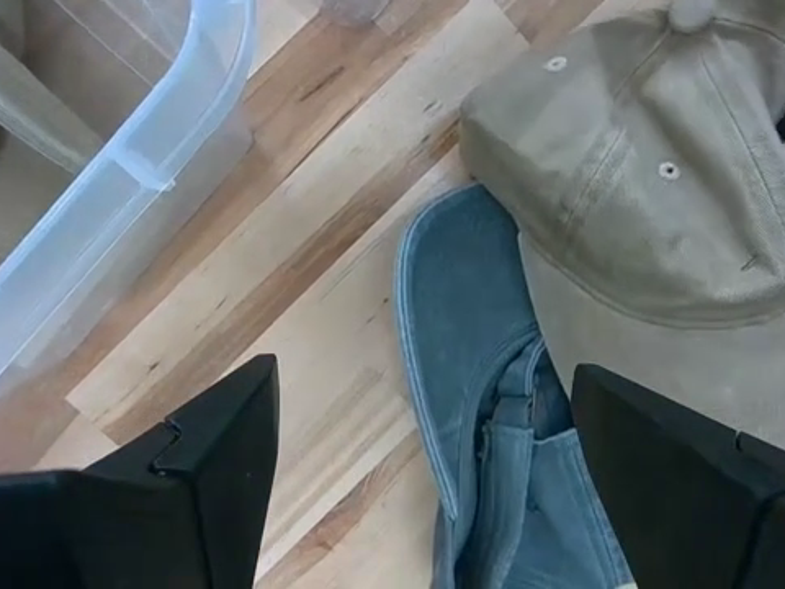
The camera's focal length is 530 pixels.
Distance the end effector must still advance to come level with the blue-grey hat at (x=494, y=411)?
A) 262 mm B) 127 mm C) 61 mm
Answer:
B)
what depth is the tan cap at (x=666, y=197) at
A) 313 mm B) 185 mm C) 530 mm D) 109 mm
Answer:
B)
Does the robot need to move its hand up or down, as its camera sees things, to point at the tan cap at (x=666, y=197)?
A) down B) up
Answer:
B)
In the hand cam, gripper up or down to aim squarely at the blue-grey hat at (x=494, y=411)?
A) down B) up
Answer:
A)
The blue-grey hat at (x=494, y=411): left or right of the hand?
A) right B) left
Answer:
A)
Should the end effector go left or right so it's aligned with the tan cap at (x=666, y=197)?
A) left B) right
Answer:
B)
